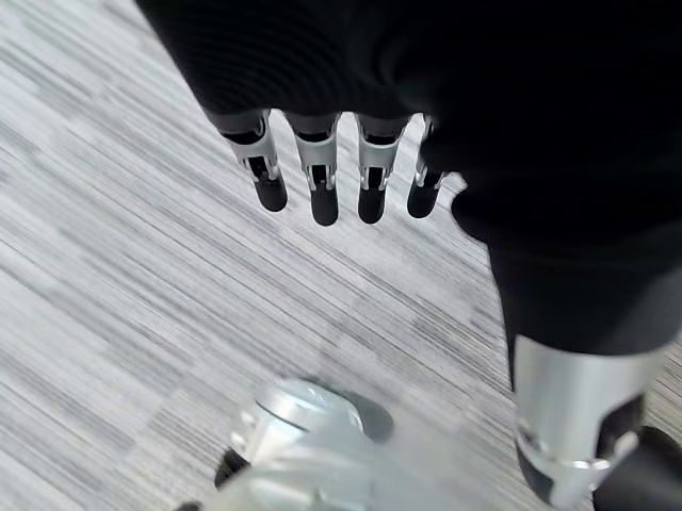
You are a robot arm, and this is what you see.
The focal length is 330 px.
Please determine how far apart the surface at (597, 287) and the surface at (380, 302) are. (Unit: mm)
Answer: Around 515 millimeters.
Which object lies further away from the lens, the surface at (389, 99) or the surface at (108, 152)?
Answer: The surface at (108, 152).
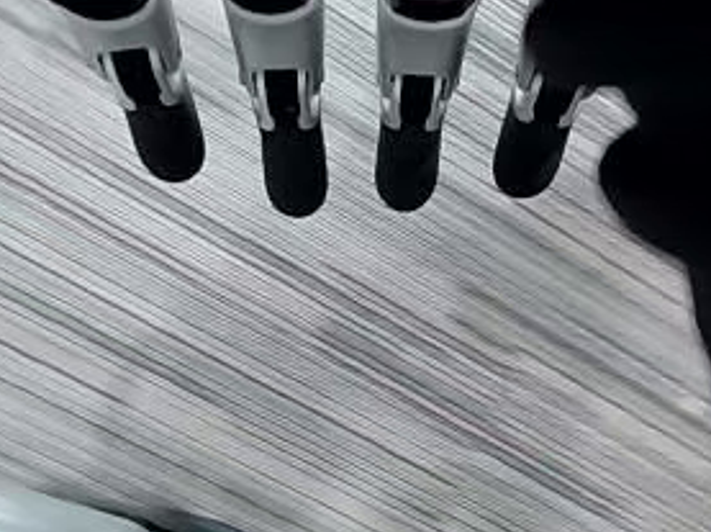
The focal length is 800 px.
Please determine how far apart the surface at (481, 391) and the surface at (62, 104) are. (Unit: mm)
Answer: Around 346 millimeters.
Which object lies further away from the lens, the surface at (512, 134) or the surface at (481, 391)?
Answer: The surface at (481, 391).
